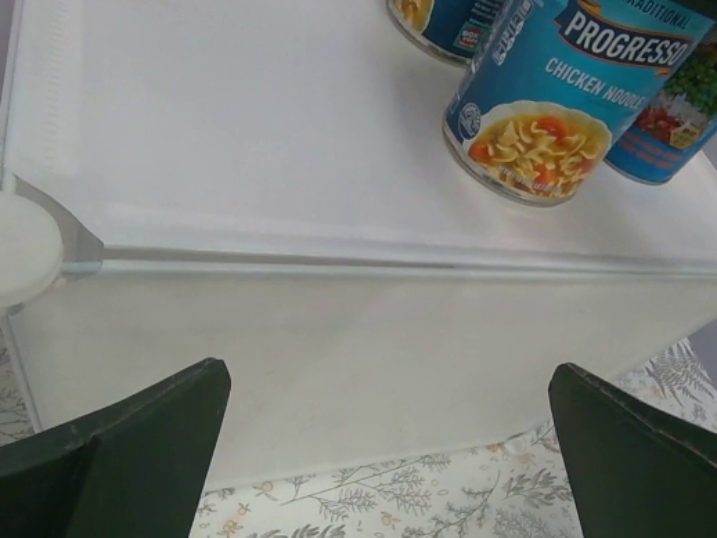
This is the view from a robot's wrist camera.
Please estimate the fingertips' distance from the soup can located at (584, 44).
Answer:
0.161 m
